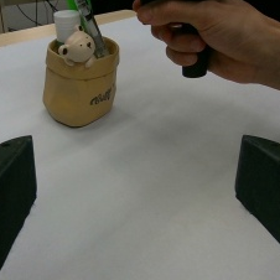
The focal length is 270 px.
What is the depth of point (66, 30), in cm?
25.1
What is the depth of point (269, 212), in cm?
8.3
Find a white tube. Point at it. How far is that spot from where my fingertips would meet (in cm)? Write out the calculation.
Where the fingertips would meet: pixel (137, 149), depth ~ 11.4 cm
White tube: pixel (66, 24), depth ~ 24.9 cm
Forward = object depth - fingertip depth = 24.9 - 11.4 = 13.5 cm
Right of the fingertips ~ -5.5 cm
Down from the fingertips ~ -10.7 cm
Straight-line distance = sqrt(forward**2 + right**2 + down**2) = sqrt(13.5**2 + (-5.5)**2 + (-10.7)**2) = 18.1 cm
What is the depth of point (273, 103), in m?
0.39
